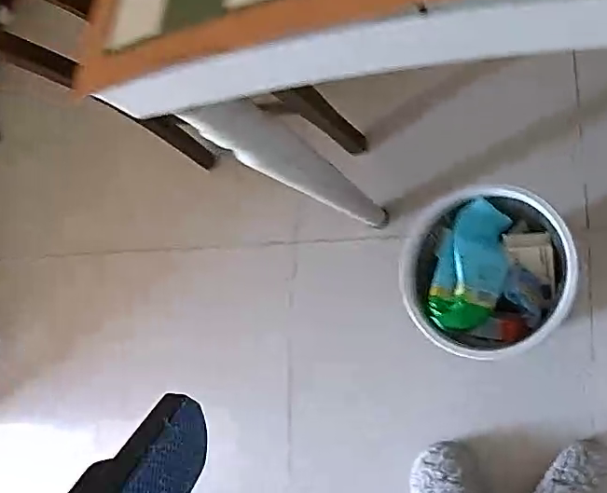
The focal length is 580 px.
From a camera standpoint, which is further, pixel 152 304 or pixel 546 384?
pixel 152 304

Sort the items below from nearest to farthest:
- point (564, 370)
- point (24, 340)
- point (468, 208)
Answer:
1. point (468, 208)
2. point (564, 370)
3. point (24, 340)

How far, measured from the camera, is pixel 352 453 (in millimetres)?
1089

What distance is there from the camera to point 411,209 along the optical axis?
3.693ft

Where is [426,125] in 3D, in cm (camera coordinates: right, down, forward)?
(24.8, -25.0, 114.8)

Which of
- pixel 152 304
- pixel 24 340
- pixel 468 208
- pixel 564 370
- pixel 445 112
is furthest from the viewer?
pixel 24 340

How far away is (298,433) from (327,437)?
6.6cm

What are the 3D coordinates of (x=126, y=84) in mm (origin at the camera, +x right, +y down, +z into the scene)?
(-168, -144, 498)

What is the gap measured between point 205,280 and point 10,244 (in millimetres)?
872

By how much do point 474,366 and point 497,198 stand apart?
1.193 ft

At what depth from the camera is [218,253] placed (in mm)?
1326

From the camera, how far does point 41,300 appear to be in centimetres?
161.5

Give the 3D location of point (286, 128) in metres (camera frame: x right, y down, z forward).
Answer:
(-0.026, -0.158, 0.768)

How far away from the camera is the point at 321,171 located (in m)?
0.862

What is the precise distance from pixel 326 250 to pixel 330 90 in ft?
1.201

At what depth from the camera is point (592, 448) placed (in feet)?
2.821

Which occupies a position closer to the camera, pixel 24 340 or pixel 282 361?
pixel 282 361

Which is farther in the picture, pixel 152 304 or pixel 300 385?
pixel 152 304

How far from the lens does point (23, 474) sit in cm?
155.3

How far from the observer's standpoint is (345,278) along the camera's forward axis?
116.6 cm

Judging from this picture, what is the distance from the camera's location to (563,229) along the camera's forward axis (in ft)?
2.378

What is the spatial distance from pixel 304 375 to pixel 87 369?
0.671 meters

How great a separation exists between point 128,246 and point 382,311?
72.6 centimetres
